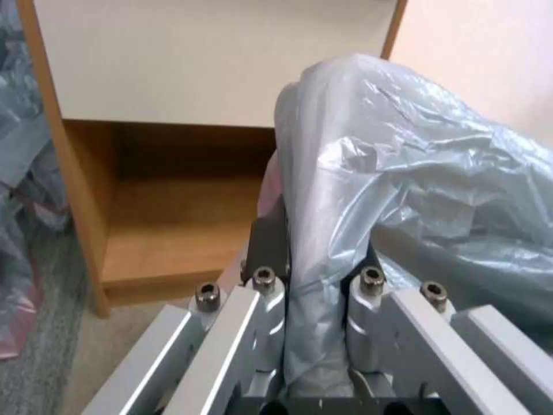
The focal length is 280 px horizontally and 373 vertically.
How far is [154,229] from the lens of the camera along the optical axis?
511 mm

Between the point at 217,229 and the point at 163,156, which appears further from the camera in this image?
the point at 163,156

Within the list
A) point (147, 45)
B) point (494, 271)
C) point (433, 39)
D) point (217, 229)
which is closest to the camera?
point (494, 271)

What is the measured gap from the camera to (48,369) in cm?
41.2

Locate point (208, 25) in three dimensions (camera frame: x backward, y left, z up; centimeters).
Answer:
(-28.5, 7.0, 14.1)

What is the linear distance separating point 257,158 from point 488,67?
740 millimetres

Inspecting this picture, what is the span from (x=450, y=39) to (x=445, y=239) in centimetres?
83.1

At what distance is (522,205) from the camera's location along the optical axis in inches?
5.17

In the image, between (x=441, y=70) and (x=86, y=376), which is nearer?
(x=86, y=376)

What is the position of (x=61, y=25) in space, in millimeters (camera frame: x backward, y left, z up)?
(-253, 197, 126)

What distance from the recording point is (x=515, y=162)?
0.130m

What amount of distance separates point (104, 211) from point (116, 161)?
0.121m

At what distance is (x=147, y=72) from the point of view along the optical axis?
294mm

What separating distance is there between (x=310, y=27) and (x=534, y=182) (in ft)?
0.811

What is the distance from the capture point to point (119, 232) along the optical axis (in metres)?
0.490

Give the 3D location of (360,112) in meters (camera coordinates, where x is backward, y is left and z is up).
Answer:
(-0.109, -0.032, 0.028)

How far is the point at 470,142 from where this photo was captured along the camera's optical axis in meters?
0.127

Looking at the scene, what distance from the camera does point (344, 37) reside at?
1.083 feet

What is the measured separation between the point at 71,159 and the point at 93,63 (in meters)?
0.097

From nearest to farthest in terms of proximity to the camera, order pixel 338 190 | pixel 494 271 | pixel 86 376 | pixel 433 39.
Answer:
pixel 338 190, pixel 494 271, pixel 86 376, pixel 433 39

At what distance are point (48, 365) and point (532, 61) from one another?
134.2 centimetres

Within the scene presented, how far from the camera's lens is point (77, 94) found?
28.6cm
